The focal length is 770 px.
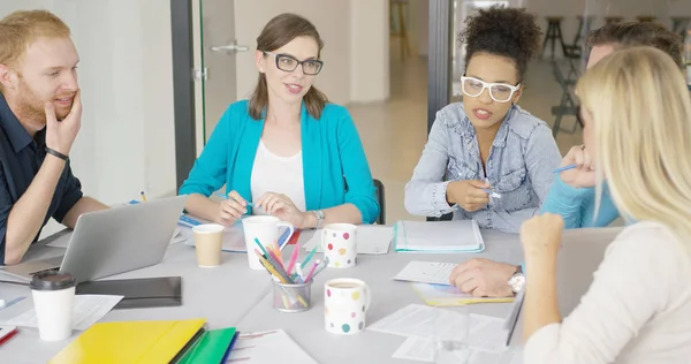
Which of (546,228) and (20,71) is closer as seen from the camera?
(546,228)

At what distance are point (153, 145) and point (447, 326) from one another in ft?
11.6

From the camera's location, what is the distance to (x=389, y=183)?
463 centimetres

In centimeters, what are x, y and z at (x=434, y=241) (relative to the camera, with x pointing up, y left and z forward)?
(-16, -24, 209)

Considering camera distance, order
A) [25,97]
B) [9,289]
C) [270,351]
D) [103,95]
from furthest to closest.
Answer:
1. [103,95]
2. [25,97]
3. [9,289]
4. [270,351]

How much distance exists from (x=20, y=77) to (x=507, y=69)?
1.43 m

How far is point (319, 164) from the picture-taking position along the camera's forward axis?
8.71ft

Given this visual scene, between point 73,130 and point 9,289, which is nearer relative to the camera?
point 9,289

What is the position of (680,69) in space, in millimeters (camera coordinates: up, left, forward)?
(181, -541, 1236)

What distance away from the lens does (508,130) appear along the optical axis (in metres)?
2.46

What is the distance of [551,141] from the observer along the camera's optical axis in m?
2.45

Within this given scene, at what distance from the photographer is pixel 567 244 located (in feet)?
4.40

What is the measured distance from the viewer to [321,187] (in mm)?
2674

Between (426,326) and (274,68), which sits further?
(274,68)

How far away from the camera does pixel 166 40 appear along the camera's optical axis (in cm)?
445

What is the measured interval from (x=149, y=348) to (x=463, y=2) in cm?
264

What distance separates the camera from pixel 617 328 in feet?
3.60

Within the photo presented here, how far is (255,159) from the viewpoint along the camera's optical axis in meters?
2.67

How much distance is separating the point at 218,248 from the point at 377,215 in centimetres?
81

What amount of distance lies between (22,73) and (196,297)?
2.92 feet

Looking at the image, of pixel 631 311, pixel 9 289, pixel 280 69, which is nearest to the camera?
pixel 631 311

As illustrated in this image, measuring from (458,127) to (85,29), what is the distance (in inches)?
106

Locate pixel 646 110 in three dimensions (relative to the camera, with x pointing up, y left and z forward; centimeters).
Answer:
(11, -46, 116)
